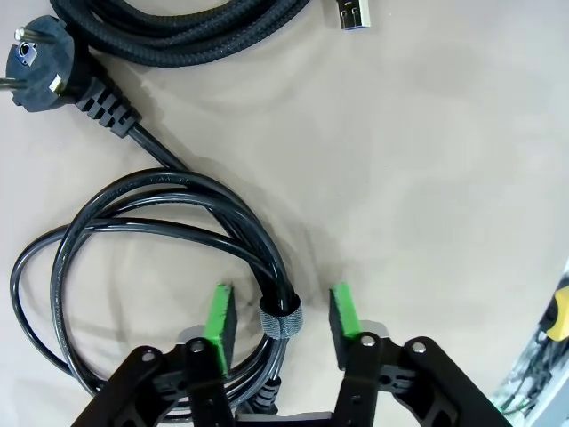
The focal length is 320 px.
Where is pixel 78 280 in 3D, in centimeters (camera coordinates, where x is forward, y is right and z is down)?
(14.4, -10.8, 3.2)

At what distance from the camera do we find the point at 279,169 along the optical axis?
5.24 inches

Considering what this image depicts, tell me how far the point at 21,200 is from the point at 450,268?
231 mm

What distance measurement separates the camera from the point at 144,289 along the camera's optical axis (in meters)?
0.149

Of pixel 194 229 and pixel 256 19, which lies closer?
pixel 256 19

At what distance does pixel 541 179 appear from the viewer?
14.7 cm

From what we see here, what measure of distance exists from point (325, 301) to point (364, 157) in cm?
7.4

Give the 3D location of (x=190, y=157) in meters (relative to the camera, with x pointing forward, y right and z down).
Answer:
(0.128, -0.038, -0.026)

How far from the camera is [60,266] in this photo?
0.129 metres

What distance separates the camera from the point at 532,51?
0.118m

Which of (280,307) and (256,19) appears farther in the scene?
(280,307)

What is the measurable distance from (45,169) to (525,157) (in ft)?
0.812

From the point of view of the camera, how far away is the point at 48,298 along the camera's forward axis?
147 mm

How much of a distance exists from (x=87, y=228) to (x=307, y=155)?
0.334ft

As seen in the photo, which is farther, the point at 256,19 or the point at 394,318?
the point at 394,318

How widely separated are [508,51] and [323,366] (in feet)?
0.669

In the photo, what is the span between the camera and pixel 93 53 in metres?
0.104

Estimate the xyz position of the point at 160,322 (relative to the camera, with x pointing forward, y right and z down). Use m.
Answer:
(0.157, -0.065, 0.054)

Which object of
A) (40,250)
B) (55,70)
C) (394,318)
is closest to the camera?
(55,70)

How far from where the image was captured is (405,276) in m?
0.160

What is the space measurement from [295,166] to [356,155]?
0.027m

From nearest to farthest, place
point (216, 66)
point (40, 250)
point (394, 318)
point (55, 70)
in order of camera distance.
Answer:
point (55, 70), point (216, 66), point (40, 250), point (394, 318)

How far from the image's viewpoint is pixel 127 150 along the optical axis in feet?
0.406
